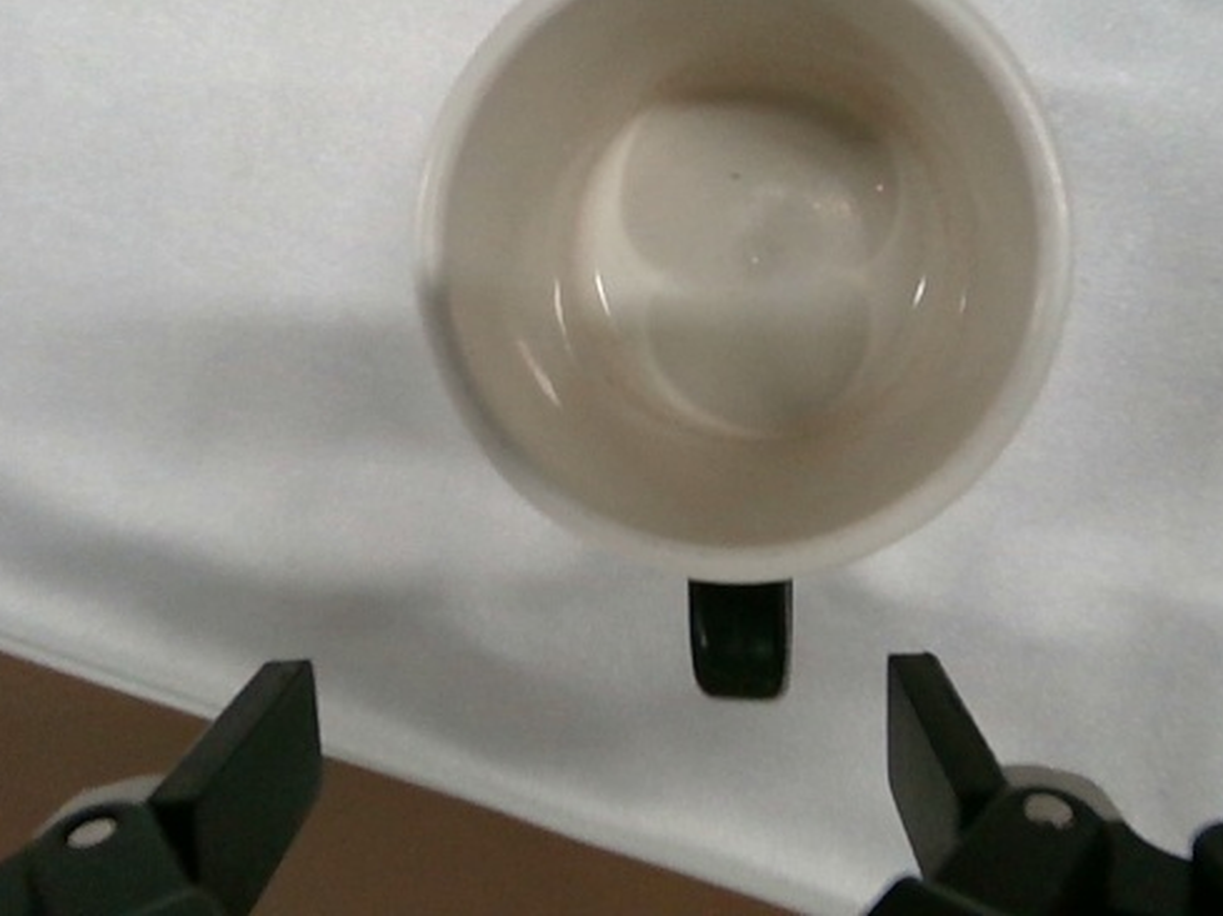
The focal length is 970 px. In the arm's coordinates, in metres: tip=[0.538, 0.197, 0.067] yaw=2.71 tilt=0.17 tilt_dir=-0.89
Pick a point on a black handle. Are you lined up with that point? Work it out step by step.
Black handle: at (739, 616)
Going straight down, the gripper lands at: (659, 568)
Offset right in the image: about 0.022 m
Offset up in the image: about 0.007 m (measured in the arm's xy plane; from this camera angle, the point appears below the landing spot)
Image right, in the arm's axes = (cos(yaw), sin(yaw)) = (cos(2.71), sin(2.71)) = (-0.908, 0.418)
Image up, in the arm's axes = (-sin(yaw), cos(yaw)) = (-0.418, -0.908)
Move = offset right * image right + offset up * image up = 0.022 * (-0.908, 0.418) + 0.007 * (-0.418, -0.908) = (-0.023, 0.003) m
Goal = tip + move = (0.538, 0.197) + (-0.023, 0.003) = (0.515, 0.200) m
Distance to move = sqrt((-0.023)^2 + 0.003^2) = 0.023 m
Lined up (within 0.02 m)? 0.023 >= 0.02, so no
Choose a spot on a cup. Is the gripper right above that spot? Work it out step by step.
Cup: at (744, 213)
Going straight down, the gripper lands at: (659, 568)
Offset right in the image: about 0.020 m
Offset up in the image: about 0.081 m
Image right, in the arm's axes = (cos(yaw), sin(yaw)) = (cos(2.71), sin(2.71)) = (-0.908, 0.418)
Image up, in the arm's axes = (-sin(yaw), cos(yaw)) = (-0.418, -0.908)
Move = offset right * image right + offset up * image up = 0.020 * (-0.908, 0.418) + 0.081 * (-0.418, -0.908) = (-0.052, -0.065) m
Goal = tip + move = (0.538, 0.197) + (-0.052, -0.065) = (0.486, 0.132) m
Distance to move = sqrt((-0.052)^2 + (-0.065)^2) = 0.083 m
Lined up (within 0.02 m)? 0.083 >= 0.02, so no
